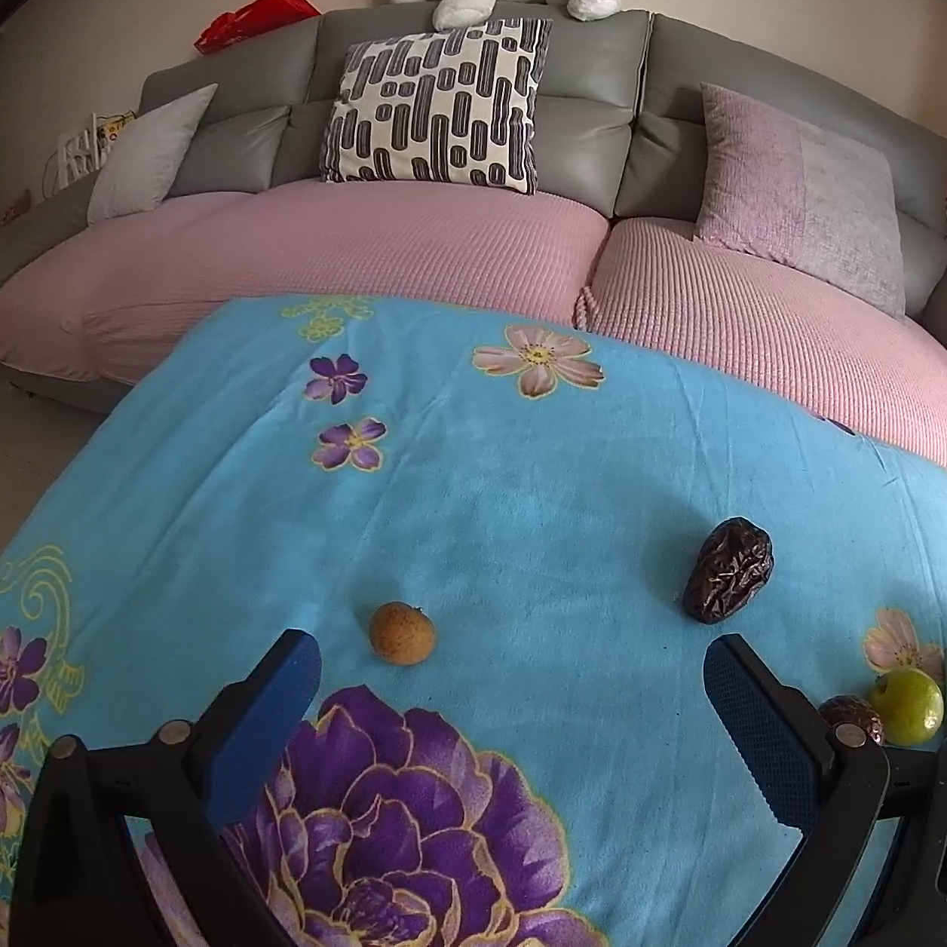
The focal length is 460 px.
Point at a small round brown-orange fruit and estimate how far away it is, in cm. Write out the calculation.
Position in the image: (402, 632)
Edge pixels: (370, 624), (434, 645)
Size in pixels = √((434 − 370)² + (645 − 624)²) = 67 px
Actual size ≈ 2.6 cm
Distance = focal length × actual size ÷ size in pixels = 460 × 2.6 ÷ 67 = 17.9 cm
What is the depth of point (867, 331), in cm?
44.9
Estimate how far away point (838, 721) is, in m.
0.14
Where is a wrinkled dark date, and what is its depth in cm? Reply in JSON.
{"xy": [733, 571], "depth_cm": 19.4}
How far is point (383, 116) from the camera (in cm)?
55.2
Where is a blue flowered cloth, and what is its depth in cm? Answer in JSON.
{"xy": [318, 461], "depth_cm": 23.2}
